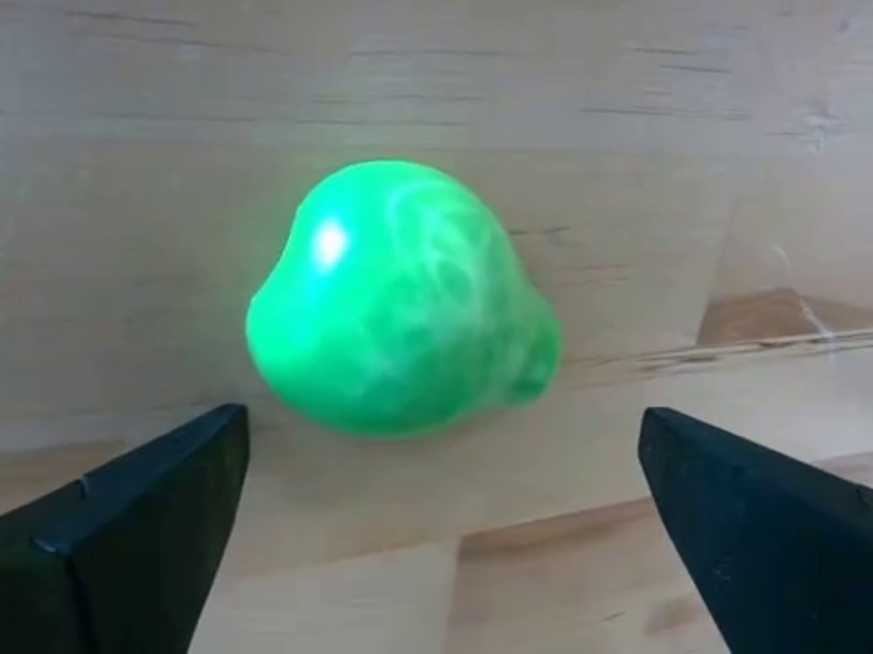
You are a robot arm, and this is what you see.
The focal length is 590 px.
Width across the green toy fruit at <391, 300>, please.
about 4.5 centimeters
